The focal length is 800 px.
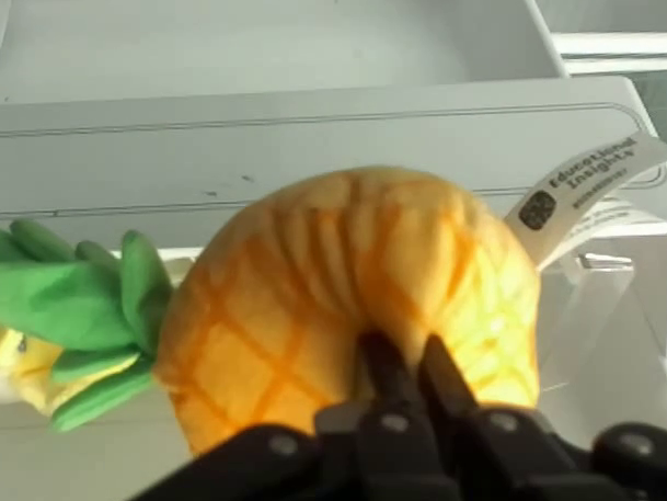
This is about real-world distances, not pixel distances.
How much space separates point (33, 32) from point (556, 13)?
0.855m

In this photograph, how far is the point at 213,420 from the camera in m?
0.167

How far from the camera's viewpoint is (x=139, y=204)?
1.005 ft

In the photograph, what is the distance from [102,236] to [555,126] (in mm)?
191

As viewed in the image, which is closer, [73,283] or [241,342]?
[241,342]

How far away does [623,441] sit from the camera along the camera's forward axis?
0.124 metres

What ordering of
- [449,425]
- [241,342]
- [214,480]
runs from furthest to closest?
[241,342] → [449,425] → [214,480]

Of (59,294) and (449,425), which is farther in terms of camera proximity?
(59,294)

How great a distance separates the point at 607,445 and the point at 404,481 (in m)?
0.037

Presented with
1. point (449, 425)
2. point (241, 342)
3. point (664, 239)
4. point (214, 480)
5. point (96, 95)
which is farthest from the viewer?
point (96, 95)

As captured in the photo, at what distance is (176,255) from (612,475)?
7.93 inches

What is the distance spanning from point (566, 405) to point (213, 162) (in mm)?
225

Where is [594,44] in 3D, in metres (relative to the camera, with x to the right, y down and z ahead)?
(0.320, -0.255, 1.055)

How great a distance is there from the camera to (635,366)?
384 millimetres

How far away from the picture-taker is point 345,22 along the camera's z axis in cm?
67.6

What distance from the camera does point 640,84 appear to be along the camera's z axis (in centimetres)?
111.5

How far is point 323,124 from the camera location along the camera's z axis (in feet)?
1.125

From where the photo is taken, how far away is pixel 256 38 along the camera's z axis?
65.8 centimetres

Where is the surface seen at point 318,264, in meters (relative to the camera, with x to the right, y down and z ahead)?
(-0.003, 0.003, 0.166)

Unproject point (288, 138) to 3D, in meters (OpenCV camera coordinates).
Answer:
(-0.019, -0.046, 0.337)

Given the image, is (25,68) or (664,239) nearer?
(664,239)

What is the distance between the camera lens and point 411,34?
66.6cm

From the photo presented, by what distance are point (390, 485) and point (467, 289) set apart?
0.219ft
